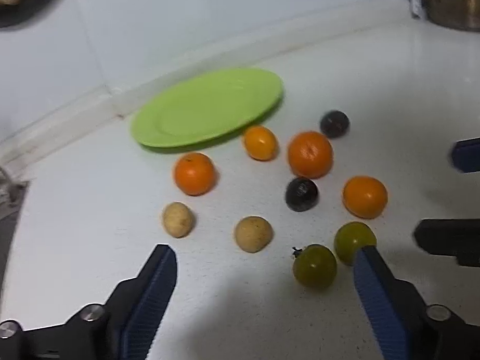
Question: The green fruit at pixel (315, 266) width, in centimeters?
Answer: Probably around 2.7 cm.

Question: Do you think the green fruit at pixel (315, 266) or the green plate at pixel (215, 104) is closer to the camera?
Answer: The green fruit is nearer.

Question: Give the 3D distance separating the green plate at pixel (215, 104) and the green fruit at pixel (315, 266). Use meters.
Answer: It's about 0.319 m.

